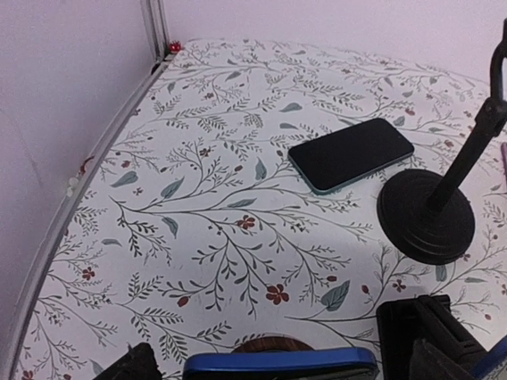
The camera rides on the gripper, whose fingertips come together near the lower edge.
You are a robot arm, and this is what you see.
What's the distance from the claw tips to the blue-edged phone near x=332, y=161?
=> About 25.9cm from the blue-edged phone near x=332, y=161.
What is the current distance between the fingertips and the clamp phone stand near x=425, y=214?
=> Distance is 23.9cm.
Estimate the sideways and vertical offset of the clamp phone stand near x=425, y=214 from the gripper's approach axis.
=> You'd move 14.1cm to the right and 3.8cm down.
